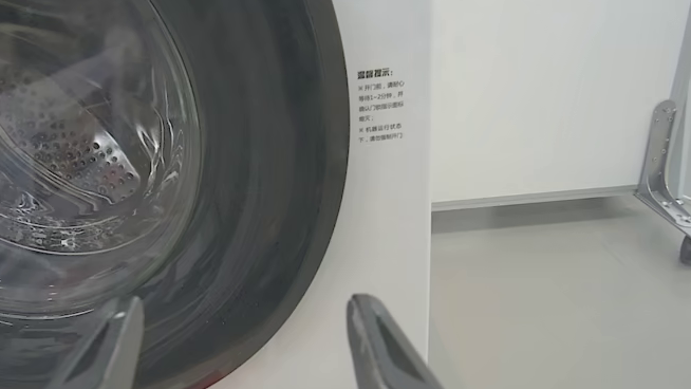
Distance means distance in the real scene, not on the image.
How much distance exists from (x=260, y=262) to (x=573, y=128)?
33.12 inches

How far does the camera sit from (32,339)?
0.381 metres

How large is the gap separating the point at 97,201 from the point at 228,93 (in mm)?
160

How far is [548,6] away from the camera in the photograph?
0.964 m

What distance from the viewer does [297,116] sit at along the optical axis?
0.350 m

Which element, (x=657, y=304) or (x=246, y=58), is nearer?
(x=246, y=58)

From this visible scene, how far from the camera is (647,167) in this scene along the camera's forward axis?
1.108 metres

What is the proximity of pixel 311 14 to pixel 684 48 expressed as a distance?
3.047ft

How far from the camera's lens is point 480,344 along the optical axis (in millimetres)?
829

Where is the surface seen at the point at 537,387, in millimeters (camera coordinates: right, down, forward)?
(270, 270, 734)

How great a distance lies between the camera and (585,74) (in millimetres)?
1022

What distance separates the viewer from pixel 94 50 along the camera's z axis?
0.372 m

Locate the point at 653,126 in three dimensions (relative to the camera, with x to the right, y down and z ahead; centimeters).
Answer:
(56.3, -11.8, 107.8)

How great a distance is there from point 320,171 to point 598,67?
2.694 feet

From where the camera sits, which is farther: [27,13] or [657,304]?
[657,304]

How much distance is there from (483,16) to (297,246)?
70.8cm

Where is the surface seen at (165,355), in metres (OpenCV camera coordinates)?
(-0.145, 0.128, 0.391)

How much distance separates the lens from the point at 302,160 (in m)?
0.359

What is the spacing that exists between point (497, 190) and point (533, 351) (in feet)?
1.205

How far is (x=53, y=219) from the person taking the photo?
16.23 inches

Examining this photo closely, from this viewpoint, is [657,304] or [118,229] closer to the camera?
[118,229]
